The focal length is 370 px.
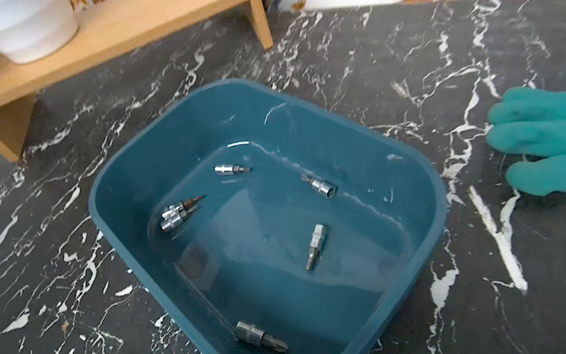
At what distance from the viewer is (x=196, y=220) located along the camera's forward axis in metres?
0.323

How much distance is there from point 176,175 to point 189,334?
0.604 ft

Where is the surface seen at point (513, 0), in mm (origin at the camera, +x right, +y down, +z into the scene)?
(255, -181, 409)

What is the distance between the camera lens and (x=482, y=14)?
0.408m

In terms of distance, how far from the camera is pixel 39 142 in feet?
1.606

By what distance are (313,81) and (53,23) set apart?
326mm

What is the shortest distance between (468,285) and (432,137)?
0.130 m

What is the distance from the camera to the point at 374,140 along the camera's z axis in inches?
9.68

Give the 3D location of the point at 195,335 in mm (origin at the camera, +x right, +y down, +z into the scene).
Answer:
(-46, 78, 189)

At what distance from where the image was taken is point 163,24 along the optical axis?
0.448 metres

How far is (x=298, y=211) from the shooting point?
11.91 inches

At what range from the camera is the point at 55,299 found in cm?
31.7

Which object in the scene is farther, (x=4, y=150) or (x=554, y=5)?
(x=4, y=150)

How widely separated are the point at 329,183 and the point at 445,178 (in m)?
0.092

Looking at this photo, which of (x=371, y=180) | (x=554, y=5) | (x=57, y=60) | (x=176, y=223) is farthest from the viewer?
(x=57, y=60)

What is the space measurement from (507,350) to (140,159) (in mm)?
299

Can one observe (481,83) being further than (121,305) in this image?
Yes

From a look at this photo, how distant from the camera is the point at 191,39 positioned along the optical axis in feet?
1.834

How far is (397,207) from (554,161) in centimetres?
10.9

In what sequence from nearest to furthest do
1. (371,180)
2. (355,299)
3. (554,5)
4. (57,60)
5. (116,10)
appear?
(355,299)
(371,180)
(554,5)
(57,60)
(116,10)

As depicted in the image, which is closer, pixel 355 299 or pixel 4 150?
pixel 355 299

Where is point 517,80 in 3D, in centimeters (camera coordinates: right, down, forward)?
(21.5, -8.2, 33.4)

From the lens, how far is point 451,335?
0.712ft
